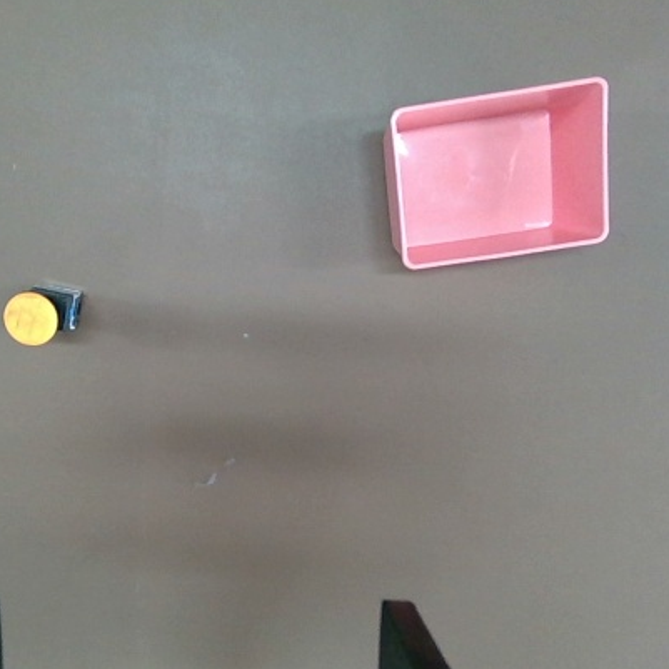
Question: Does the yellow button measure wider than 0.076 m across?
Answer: no

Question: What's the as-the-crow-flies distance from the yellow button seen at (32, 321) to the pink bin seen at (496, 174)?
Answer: Somewhere around 0.371 m.

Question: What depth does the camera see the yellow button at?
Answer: About 0.462 m from the camera.

